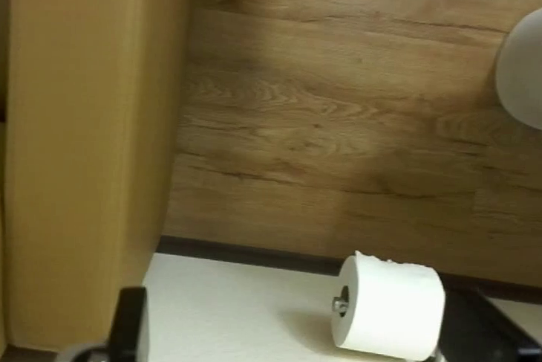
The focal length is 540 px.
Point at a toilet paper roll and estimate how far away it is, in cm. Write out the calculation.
Position in the image: (394, 305)
Opposite edges: (379, 355), (396, 262)
Span in pixels = √((396 - 379)² + (355 - 262)²) = 95 px
Real span ≈ 11.5 cm
Depth = focal length · real span / span in pixels = 540 · 11.5 / 95 = 65.4 cm
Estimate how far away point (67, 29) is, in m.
0.42
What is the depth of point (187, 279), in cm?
94.0
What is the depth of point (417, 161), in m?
1.11
